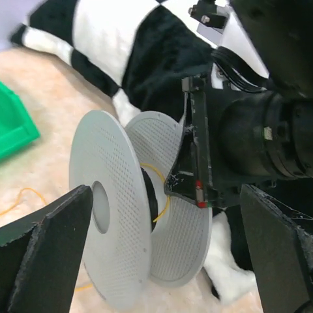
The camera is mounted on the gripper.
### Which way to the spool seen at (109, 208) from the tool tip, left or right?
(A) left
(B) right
A

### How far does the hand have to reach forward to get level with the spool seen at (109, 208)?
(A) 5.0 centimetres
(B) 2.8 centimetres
A

